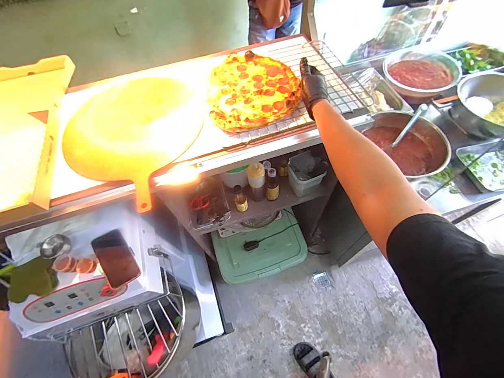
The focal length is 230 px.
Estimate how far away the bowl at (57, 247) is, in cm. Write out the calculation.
Edges: (39, 247), (71, 247)
Physical size ≈ 8.7 cm
Size in pixels = 71 − 39 = 32 px
Depth = focal length × physical size / size in pixels = 230 × 8.7 / 32 = 62.5 cm
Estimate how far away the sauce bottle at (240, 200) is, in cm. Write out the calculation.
Edges: (237, 185), (243, 212)
Physical size ≈ 11.3 cm
Size in pixels = √((243 − 237)² + (212 − 185)²) = 28 px
Depth = focal length × physical size / size in pixels = 230 × 11.3 / 28 = 92.8 cm
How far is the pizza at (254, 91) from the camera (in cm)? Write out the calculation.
Edges: (208, 97), (301, 97)
Physical size ≈ 26.7 cm
Size in pixels = 301 − 208 = 93 px
Depth = focal length × physical size / size in pixels = 230 × 26.7 / 93 = 66.0 cm
